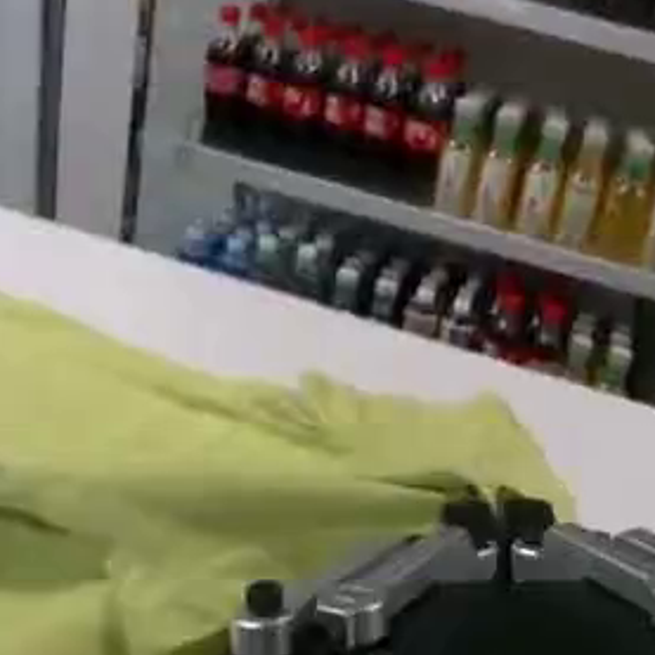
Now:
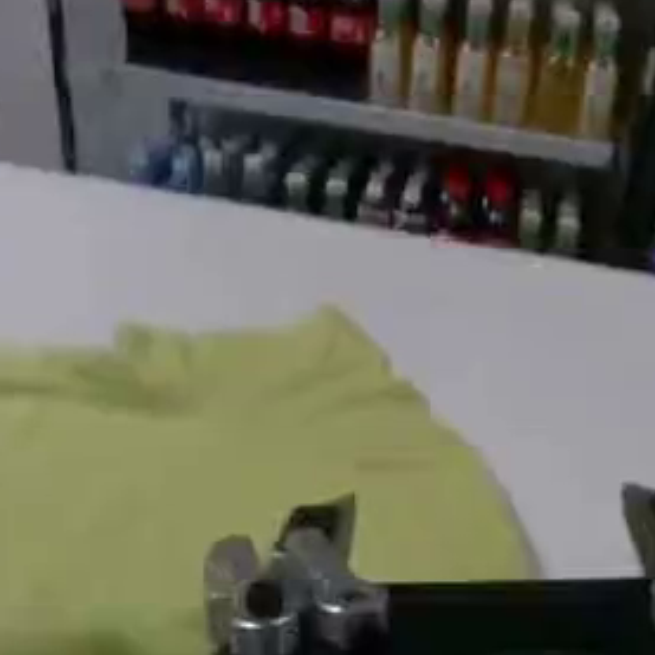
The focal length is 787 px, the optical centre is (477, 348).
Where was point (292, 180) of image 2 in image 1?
[343, 274]
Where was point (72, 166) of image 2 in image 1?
[128, 236]
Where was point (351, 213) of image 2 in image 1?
[398, 315]
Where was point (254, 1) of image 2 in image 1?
[333, 97]
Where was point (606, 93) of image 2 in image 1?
out of view
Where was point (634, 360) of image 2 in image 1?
out of view
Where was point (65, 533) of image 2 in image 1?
out of view
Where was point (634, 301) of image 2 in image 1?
out of view
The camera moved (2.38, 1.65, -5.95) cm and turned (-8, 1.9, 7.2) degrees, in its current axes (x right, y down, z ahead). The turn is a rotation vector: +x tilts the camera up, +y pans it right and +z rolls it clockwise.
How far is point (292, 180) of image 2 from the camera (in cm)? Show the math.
Match in image 1: (343, 274)
Lens distortion: small
Corrected for the turn = (343, 274) rotated by (8, -1.9, -7.2) degrees = (297, 180)
Shift in x = 297 - 292 = 5 px, too small to triangulate
Depth ≈ 140.8 cm
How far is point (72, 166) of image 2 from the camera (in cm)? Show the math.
Match in image 1: (128, 236)
Lens distortion: small
Corrected for the turn = (128, 236) rotated by (8, -1.9, -7.2) degrees = (68, 167)
Shift in x = 68 - 72 = -4 px, too small to triangulate
Depth ≈ 132.8 cm
